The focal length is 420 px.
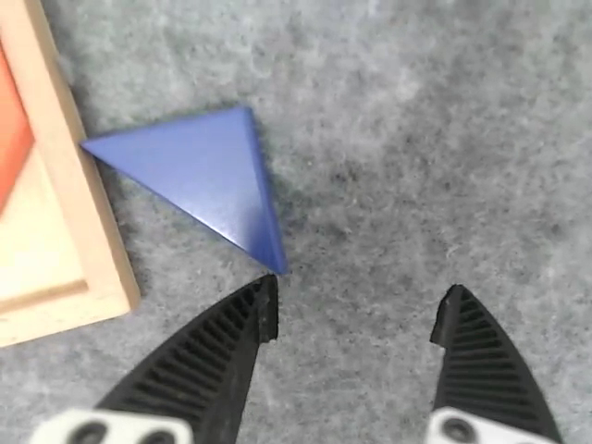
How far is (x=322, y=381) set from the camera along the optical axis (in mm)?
138

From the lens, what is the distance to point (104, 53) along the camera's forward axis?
0.121 m

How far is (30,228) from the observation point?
12.7 cm

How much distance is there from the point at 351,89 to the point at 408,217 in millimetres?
43

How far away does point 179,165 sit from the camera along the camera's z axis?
0.388 feet

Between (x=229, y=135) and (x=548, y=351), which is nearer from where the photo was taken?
(x=229, y=135)

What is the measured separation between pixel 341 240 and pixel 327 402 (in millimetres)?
55

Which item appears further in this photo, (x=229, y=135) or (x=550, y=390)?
(x=550, y=390)

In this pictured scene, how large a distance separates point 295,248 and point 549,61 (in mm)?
93

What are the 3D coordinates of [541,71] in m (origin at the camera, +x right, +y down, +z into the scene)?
(0.073, -0.043, 0.124)

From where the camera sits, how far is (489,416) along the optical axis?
78mm

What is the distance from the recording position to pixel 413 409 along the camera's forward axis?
0.140 m

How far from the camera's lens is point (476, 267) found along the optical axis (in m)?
0.133

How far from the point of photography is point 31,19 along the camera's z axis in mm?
114

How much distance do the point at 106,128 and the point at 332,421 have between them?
117mm

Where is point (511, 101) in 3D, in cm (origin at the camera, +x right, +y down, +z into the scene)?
(6.5, -3.4, 12.5)

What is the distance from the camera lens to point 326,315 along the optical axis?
5.29 inches

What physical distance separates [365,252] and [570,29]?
0.088m

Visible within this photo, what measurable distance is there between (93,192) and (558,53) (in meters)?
0.141

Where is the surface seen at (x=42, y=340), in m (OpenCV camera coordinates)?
(-0.079, 0.039, 0.134)

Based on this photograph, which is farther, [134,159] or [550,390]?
[550,390]
